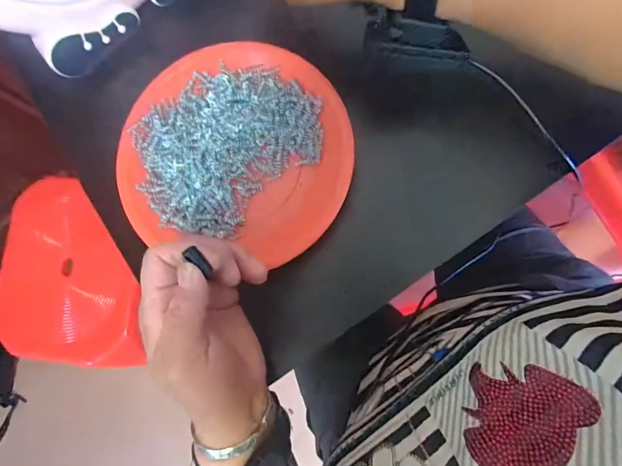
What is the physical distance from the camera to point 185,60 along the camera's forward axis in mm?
325

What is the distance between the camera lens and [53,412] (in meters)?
1.16

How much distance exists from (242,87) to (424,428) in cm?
29.0

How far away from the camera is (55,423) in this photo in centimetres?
116.3

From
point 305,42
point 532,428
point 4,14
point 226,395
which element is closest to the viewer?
point 532,428

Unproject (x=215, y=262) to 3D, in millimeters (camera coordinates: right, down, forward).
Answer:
(-58, 18, 229)

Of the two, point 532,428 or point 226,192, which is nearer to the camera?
point 532,428

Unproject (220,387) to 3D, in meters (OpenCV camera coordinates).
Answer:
(-0.053, 0.090, 0.222)

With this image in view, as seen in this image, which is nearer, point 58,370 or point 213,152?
point 213,152

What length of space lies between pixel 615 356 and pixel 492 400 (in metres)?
0.06

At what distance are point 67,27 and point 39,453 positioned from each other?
1.31 m

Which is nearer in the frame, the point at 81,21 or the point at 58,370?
the point at 81,21

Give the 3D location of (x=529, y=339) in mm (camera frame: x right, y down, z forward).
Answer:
(118, 58, 205)

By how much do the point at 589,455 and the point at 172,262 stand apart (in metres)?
0.22

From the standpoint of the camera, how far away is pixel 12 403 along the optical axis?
111.6cm

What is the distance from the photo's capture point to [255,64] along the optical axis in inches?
12.94

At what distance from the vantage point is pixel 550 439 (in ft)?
0.56

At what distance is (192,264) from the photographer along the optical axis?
8.55 inches

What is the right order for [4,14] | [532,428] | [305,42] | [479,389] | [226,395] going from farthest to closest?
1. [305,42]
2. [4,14]
3. [226,395]
4. [479,389]
5. [532,428]

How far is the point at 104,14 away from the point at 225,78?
0.403ft

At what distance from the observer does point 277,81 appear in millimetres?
326

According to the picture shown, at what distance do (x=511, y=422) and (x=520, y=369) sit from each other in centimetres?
2.8

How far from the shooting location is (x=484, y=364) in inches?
8.40
